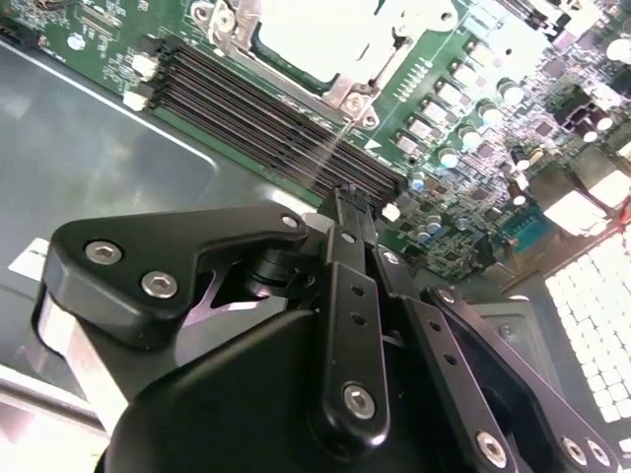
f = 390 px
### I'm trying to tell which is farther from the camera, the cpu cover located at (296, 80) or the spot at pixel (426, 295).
cpu cover located at (296, 80)

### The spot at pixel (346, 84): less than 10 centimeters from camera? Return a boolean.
false

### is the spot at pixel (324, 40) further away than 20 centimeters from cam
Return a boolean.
false

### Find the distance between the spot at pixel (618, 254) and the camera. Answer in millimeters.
173

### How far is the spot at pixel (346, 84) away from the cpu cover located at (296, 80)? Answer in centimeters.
2.5

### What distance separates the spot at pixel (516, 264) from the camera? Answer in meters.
0.221

